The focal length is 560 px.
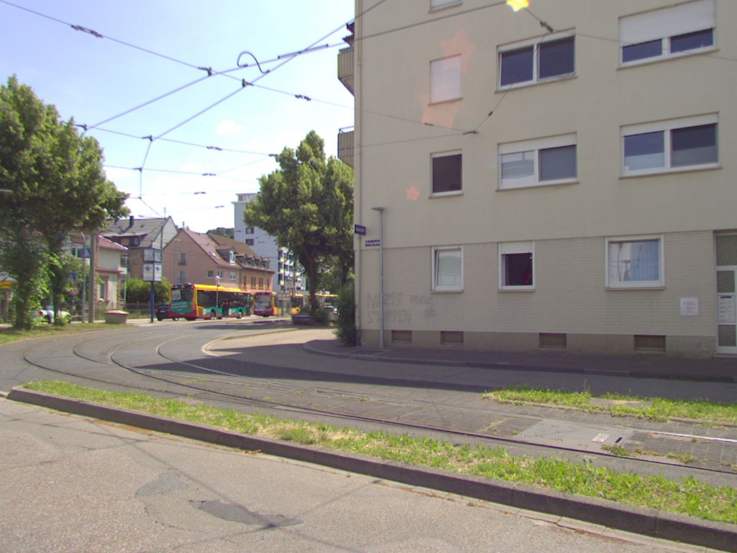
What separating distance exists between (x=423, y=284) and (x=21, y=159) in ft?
63.4

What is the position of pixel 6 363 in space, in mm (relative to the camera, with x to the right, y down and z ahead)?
(-9944, 2336, 15688)

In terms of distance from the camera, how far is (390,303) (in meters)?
18.9

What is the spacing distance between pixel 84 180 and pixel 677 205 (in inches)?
1054

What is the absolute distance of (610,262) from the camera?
1570cm

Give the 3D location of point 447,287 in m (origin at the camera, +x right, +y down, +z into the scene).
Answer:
(2.56, 0.35, 18.16)

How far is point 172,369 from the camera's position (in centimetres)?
1402

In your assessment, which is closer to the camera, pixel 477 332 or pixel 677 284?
pixel 677 284

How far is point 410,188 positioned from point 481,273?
371 cm

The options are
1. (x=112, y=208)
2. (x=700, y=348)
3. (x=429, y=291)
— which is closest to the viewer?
(x=700, y=348)

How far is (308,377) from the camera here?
11.9m

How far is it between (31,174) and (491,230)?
68.6ft

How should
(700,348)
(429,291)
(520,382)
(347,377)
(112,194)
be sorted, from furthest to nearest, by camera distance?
(112,194), (429,291), (700,348), (347,377), (520,382)

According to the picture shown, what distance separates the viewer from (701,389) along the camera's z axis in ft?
35.2

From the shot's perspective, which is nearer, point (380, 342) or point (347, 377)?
point (347, 377)

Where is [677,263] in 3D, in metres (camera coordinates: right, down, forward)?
(8.14, -0.34, 14.70)

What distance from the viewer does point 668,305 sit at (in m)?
14.7

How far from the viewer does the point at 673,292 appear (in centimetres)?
1471

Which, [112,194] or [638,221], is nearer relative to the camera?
[638,221]

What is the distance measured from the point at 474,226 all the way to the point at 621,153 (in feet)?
15.0

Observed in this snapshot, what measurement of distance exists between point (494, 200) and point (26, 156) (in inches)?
827

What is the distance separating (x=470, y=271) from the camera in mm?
17551

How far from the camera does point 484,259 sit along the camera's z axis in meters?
17.3
